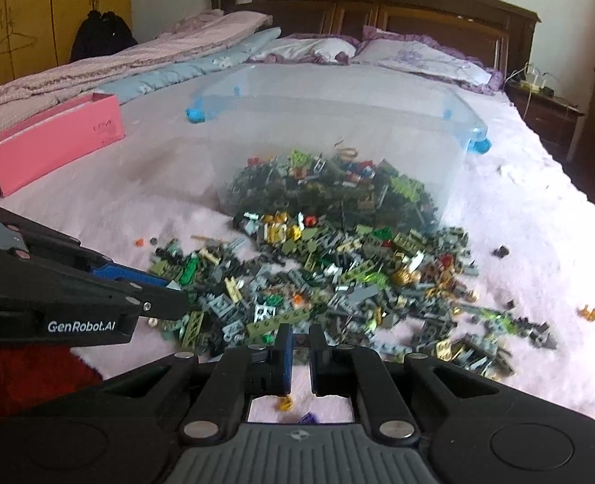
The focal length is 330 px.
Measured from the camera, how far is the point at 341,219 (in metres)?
0.34

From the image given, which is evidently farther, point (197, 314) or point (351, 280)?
point (351, 280)

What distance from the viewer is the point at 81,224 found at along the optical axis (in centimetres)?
34.9

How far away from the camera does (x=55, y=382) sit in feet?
0.60

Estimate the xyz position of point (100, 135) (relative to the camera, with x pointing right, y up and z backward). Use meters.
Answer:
(-0.380, 0.209, -0.541)

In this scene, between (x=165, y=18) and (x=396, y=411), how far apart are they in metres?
2.94

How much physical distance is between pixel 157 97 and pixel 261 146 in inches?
32.52

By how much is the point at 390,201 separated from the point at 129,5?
3100mm

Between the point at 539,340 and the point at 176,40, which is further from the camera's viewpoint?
the point at 176,40

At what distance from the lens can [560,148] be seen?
1307mm

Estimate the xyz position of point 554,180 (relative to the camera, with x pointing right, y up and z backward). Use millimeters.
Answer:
(519, 129, -519)

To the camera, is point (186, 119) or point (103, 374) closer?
point (103, 374)

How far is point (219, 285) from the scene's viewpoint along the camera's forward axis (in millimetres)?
271

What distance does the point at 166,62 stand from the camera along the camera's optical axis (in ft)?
3.68

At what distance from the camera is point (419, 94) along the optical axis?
14.93 inches

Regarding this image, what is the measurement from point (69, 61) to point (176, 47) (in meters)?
1.52

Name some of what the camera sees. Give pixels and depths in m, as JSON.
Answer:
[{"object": "pink box", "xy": [57, 142], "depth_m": 0.475}, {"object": "folded quilts", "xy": [154, 62], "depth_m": 1.054}, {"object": "bed", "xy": [543, 227], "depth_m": 0.364}]

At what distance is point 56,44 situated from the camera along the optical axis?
1652 millimetres
